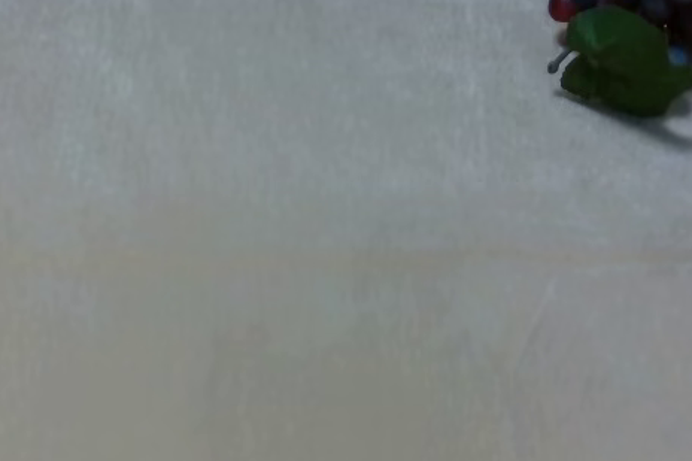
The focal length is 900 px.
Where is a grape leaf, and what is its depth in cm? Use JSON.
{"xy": [627, 63], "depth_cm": 43.6}
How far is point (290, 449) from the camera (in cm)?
35.9
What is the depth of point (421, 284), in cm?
41.0
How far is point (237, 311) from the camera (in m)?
0.399
